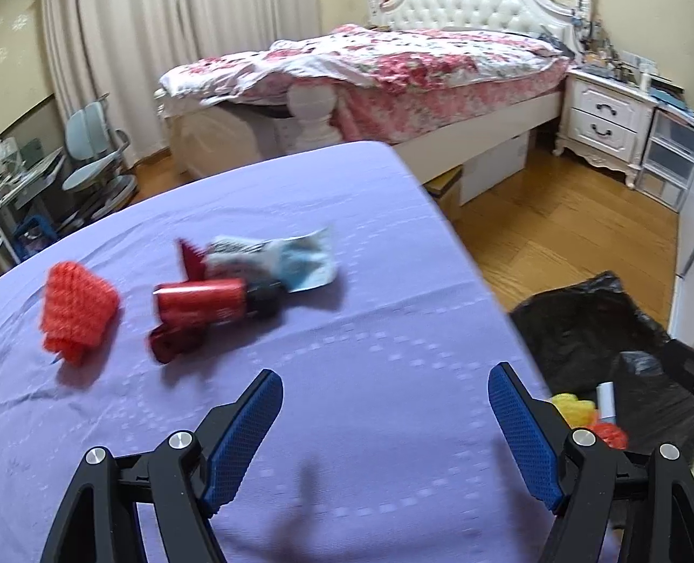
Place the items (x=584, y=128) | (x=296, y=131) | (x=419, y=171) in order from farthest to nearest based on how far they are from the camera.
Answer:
(x=584, y=128) > (x=419, y=171) > (x=296, y=131)

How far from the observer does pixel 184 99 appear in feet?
3.63

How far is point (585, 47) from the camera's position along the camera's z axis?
121.1cm

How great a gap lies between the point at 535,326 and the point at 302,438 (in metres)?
0.29

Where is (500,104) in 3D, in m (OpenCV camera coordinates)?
(0.546, -0.657, 0.995)

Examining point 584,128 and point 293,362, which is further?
point 584,128

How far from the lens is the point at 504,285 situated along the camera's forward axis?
93.9 cm

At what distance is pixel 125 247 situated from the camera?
11.09 inches

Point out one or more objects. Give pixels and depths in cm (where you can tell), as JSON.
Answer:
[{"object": "bed", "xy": [407, 65], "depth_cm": 65.8}, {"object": "white nightstand", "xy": [606, 119], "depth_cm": 117.1}, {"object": "purple-covered table", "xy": [380, 464], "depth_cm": 11.9}, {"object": "red foam net", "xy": [78, 310]}]

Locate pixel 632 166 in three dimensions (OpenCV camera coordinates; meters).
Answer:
(1.494, -0.635, 1.187)

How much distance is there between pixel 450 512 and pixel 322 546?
51 millimetres

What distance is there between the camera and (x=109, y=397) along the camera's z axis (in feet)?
0.52

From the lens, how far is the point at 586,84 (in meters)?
1.15

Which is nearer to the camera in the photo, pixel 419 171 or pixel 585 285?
pixel 585 285

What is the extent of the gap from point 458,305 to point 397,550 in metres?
0.12

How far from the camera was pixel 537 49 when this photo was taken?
41.35 inches

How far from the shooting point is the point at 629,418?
243 mm

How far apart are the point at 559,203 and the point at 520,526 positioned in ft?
4.89
